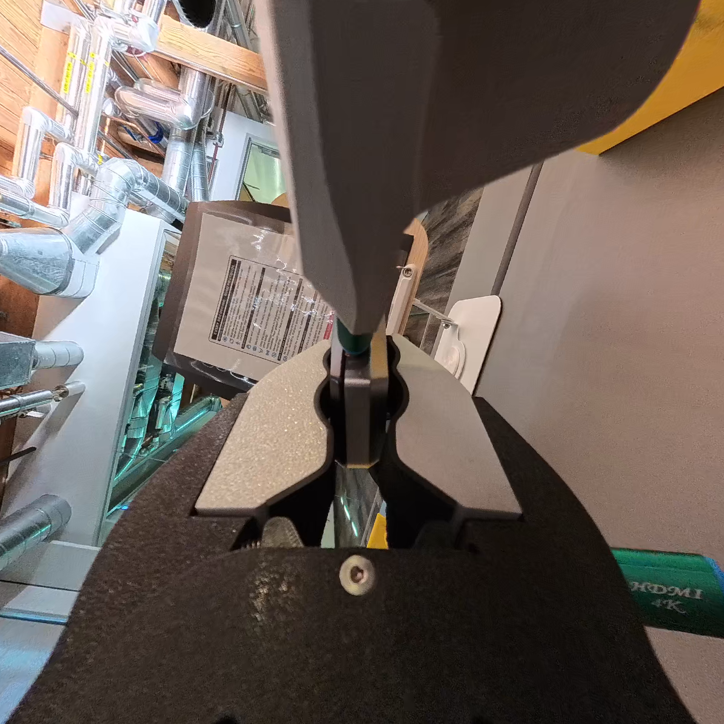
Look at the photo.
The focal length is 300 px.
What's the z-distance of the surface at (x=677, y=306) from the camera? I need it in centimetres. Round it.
20 cm, roughly.

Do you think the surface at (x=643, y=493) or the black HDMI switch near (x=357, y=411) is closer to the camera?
The nearer one is the black HDMI switch near (x=357, y=411).

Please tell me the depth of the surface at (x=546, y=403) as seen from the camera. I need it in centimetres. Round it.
Depth: 29 cm.

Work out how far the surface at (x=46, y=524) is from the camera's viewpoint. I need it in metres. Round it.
It's about 2.45 m away.

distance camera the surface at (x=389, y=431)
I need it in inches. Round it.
3 in from the camera.

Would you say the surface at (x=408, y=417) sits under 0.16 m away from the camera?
yes

